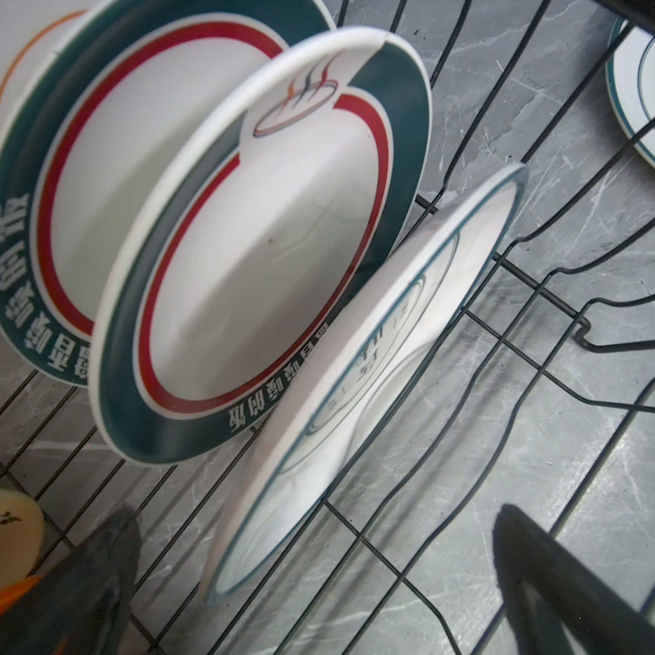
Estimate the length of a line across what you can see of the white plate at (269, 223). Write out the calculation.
Real size: about 14.6 cm
Edges: (106, 436), (406, 43)
Apparent size = sqrt((406 - 106)^2 + (436 - 43)^2) = 494 px
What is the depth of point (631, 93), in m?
0.255
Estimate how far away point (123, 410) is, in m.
0.117
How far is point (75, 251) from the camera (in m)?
0.132
